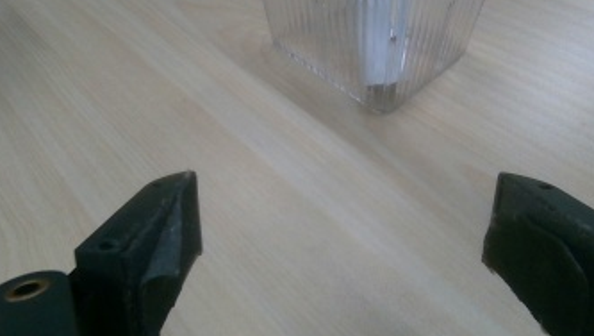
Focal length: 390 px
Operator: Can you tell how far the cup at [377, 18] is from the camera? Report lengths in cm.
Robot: I'd estimate 16.5 cm.
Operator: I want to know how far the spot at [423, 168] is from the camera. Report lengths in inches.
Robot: I'd estimate 7.4 in.
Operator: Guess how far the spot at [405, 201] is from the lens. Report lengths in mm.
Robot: The camera is 180 mm from the spot at [405, 201].
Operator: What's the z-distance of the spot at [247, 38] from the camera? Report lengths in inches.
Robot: It's about 10.2 in away.
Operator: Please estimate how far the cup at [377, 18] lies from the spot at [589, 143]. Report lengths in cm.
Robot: I'd say 12.5 cm.
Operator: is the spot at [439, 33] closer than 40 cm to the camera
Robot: Yes
